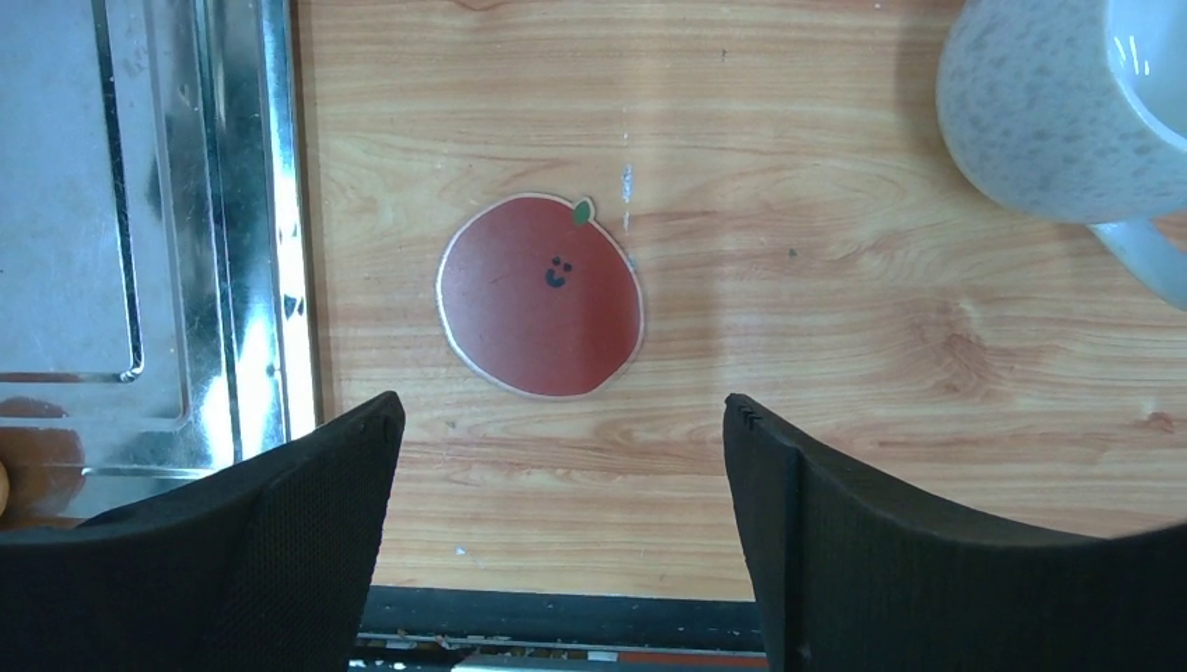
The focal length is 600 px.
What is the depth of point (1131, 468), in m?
0.241
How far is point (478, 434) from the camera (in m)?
0.261
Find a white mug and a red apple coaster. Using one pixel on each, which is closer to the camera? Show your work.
White mug: pixel (1049, 112), depth ≈ 16.1 cm
Red apple coaster: pixel (541, 296), depth ≈ 25.0 cm
Comparison: 16.1 < 25.0
Answer: white mug
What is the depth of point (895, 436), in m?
0.247
